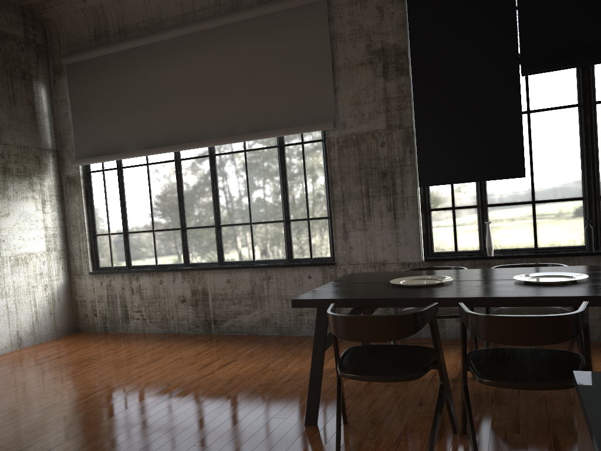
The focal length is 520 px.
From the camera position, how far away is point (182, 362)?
6290 millimetres

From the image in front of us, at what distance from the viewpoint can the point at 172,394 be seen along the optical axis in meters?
5.09

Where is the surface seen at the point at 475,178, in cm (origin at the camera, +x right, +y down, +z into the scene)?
(207, -76, 618)

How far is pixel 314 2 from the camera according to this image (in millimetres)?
6648

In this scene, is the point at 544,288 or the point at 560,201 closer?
the point at 544,288

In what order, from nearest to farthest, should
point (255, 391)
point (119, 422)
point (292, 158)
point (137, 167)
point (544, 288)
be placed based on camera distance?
point (544, 288), point (119, 422), point (255, 391), point (292, 158), point (137, 167)

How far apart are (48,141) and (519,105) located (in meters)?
7.03

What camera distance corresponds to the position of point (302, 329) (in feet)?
23.5

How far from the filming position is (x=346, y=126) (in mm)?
6709

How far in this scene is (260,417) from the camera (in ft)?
14.2

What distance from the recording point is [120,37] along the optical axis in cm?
797

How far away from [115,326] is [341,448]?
229 inches

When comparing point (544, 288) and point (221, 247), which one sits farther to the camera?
point (221, 247)

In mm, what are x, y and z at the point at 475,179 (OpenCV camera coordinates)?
(2080, -746, 6176)

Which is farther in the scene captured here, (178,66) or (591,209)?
(178,66)

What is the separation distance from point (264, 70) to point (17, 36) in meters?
4.07

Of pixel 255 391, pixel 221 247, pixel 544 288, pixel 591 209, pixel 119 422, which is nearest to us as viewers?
pixel 544 288

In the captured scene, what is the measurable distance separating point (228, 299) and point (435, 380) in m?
3.57

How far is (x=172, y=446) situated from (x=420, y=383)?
231 centimetres

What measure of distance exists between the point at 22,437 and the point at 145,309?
3923mm

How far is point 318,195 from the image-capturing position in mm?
7033

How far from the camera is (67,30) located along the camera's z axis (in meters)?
8.35

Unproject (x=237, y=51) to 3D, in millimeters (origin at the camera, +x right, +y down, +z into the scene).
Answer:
(-861, -2629, 7169)
